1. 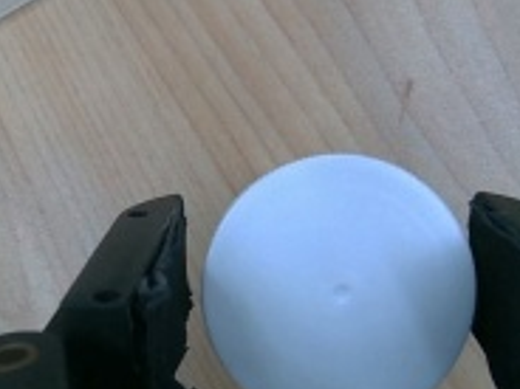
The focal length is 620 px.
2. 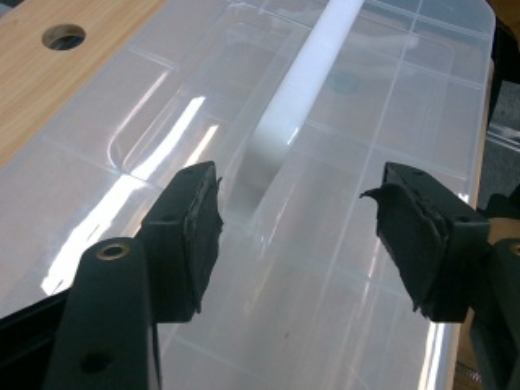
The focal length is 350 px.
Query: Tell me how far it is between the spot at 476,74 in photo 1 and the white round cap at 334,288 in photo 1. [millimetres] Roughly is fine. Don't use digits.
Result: eighty-three millimetres
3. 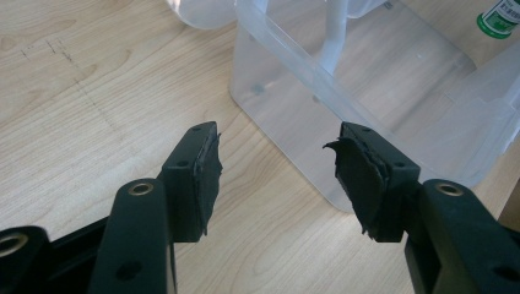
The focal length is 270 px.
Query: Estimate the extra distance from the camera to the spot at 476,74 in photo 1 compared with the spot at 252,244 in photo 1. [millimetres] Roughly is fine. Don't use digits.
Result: fifty-eight millimetres
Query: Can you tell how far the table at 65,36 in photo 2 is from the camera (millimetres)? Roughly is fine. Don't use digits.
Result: four hundred forty-four millimetres
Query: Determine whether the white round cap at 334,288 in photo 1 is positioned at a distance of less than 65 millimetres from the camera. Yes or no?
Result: no
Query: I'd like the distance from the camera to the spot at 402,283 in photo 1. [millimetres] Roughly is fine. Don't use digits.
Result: eighty-two millimetres
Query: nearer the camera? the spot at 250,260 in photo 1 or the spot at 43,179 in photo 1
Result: the spot at 250,260 in photo 1
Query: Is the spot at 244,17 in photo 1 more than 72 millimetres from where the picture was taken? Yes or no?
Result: yes
